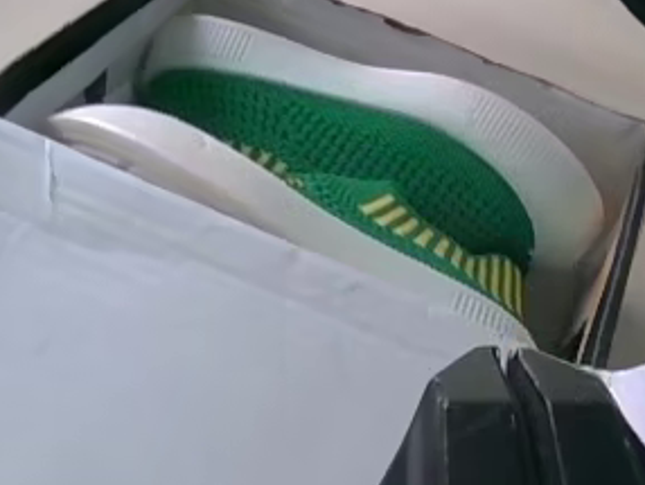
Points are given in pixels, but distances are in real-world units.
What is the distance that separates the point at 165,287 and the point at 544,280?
13.9 centimetres

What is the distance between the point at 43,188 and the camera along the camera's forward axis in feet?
0.661

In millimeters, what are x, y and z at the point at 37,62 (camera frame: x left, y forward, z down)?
(76, 254, -48)

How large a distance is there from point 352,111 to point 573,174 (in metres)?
0.074

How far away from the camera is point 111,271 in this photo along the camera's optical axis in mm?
197

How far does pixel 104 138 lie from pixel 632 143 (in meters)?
0.167

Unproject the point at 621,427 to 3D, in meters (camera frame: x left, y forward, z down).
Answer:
(-0.025, 0.070, 0.015)

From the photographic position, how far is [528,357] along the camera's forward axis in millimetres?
83

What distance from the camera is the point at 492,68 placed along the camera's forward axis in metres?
0.302

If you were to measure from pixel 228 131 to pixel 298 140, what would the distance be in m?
0.023

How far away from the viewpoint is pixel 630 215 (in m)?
0.261

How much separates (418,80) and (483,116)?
0.025m

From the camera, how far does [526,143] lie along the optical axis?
0.285 m

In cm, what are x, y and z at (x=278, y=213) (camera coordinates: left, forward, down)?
(1.0, 22.3, -0.7)

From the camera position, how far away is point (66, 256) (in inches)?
7.68

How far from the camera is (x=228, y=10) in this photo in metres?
0.319

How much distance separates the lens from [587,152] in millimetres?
294
